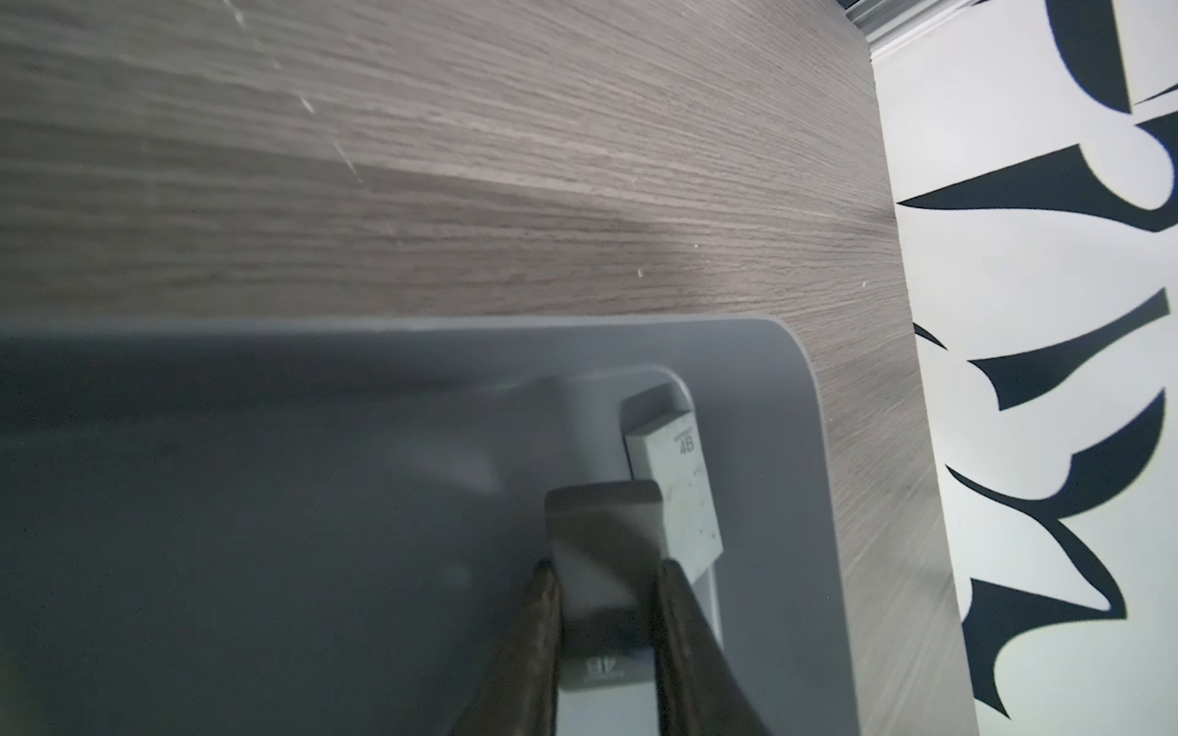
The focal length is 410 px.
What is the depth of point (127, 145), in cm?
6.5
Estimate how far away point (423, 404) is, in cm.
8.8
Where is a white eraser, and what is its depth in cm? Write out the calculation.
Position in the image: (664, 448)
Opposite edges: (657, 419), (693, 582)
Size in the image = √((693 − 657)² + (582 − 419)²) = 167 px
Actual size ≈ 4.6 cm
Depth = focal length × actual size ÷ size in the image = 410 × 4.6 ÷ 167 = 11.3 cm
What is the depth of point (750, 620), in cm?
13.3
